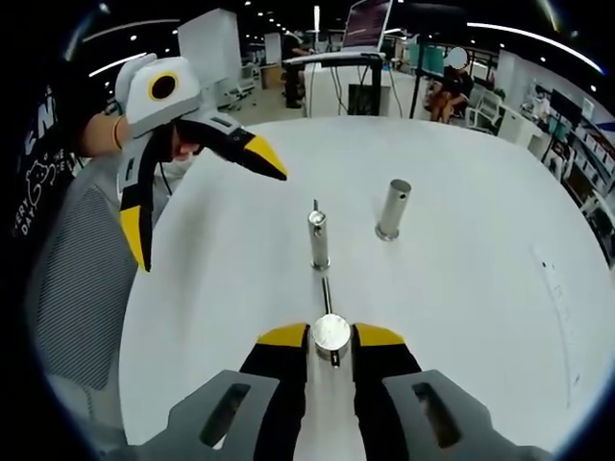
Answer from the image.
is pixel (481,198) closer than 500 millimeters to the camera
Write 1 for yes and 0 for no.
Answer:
1
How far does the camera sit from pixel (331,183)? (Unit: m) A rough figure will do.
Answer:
0.28 meters
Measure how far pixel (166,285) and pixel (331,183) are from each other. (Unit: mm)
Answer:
251 millimeters
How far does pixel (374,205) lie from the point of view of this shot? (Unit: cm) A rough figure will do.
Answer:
25 centimeters
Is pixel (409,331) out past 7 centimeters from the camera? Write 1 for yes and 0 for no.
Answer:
1
